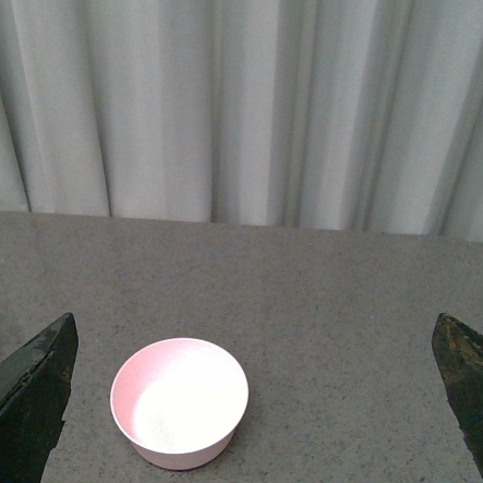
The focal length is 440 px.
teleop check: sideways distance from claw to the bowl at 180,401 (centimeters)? left by 3.9 centimeters
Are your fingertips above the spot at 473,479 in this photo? yes
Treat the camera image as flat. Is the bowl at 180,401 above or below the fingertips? below
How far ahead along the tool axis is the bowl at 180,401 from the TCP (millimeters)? around 206 millimeters
